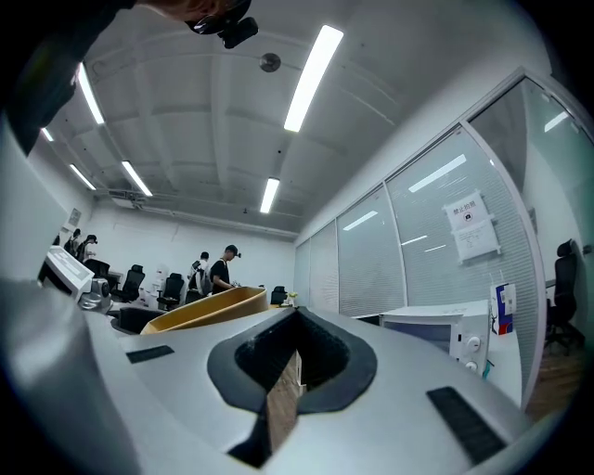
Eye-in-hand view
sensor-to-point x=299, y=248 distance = 3.88 m
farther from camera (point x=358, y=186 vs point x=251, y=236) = Point x=251, y=236
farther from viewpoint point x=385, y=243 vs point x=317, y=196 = Point x=317, y=196
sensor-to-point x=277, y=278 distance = 3.76 m
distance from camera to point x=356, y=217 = 1.90 m
